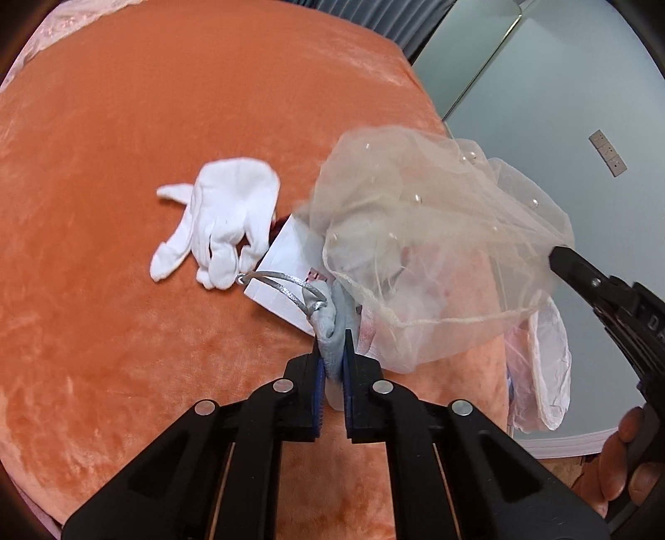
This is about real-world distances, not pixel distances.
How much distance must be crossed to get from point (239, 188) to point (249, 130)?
12.3cm

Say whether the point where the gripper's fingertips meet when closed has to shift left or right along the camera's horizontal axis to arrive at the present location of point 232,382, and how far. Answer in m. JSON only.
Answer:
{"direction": "left", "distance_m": 0.069}

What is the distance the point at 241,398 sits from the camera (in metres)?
0.15

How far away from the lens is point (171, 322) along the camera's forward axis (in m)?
0.15

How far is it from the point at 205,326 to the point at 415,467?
16.2 centimetres

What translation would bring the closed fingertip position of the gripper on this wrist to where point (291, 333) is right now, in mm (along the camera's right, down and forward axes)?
(-31, 13, 56)

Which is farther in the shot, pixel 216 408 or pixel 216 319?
pixel 216 319

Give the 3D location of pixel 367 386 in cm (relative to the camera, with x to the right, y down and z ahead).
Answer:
(1.1, 3.9, 7.9)

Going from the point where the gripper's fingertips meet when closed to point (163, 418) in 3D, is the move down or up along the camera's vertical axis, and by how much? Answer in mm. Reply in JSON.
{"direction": "down", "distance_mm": 65}

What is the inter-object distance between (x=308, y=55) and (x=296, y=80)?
0.532ft

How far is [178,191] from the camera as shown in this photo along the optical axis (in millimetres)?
184

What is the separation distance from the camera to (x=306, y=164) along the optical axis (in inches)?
10.40

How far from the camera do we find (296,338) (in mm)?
187

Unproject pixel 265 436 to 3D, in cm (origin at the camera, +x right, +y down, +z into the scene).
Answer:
(-1.8, 4.3, 5.5)

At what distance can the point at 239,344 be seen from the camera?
0.550 ft

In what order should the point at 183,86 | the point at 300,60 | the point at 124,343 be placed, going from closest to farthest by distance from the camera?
1. the point at 124,343
2. the point at 183,86
3. the point at 300,60

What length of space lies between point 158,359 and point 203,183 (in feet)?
0.45

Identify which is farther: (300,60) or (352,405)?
(300,60)

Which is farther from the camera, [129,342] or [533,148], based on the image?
[533,148]

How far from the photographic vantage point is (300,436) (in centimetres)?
6.5

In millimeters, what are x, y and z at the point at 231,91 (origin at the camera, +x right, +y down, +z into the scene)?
(-142, -250, 272)

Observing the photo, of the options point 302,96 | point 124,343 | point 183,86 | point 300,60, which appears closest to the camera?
point 124,343

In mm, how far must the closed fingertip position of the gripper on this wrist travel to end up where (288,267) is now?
61

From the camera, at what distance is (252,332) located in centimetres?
17.5

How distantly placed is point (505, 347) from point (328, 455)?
0.31 meters

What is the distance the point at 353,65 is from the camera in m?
0.47

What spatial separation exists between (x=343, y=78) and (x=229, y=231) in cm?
43.8
